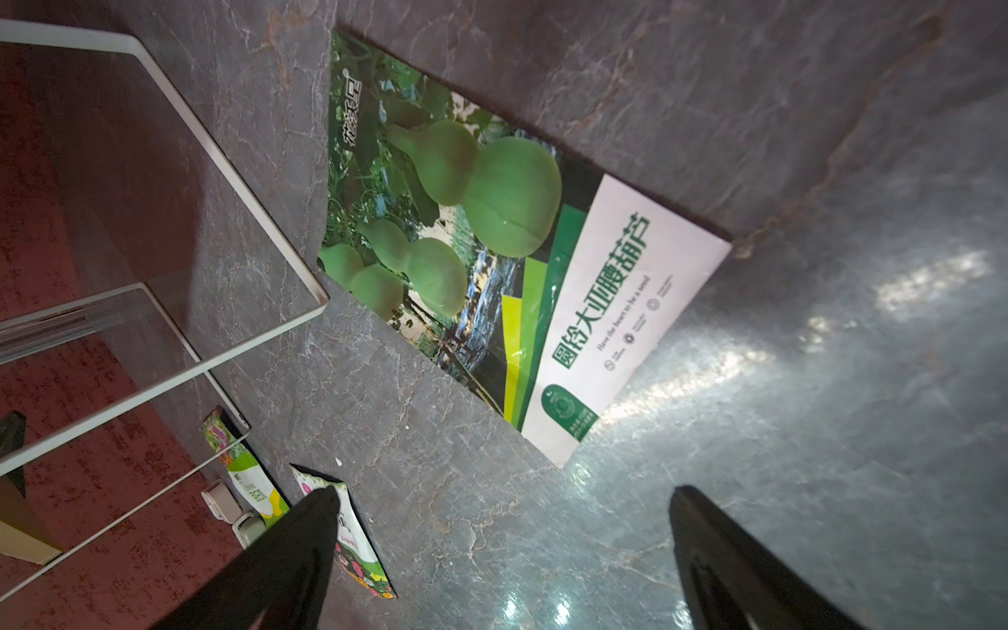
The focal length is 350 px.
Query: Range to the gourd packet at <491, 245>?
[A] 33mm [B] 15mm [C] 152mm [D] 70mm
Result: [C] 152mm
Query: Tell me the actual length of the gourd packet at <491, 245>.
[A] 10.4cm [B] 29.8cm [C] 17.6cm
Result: [C] 17.6cm
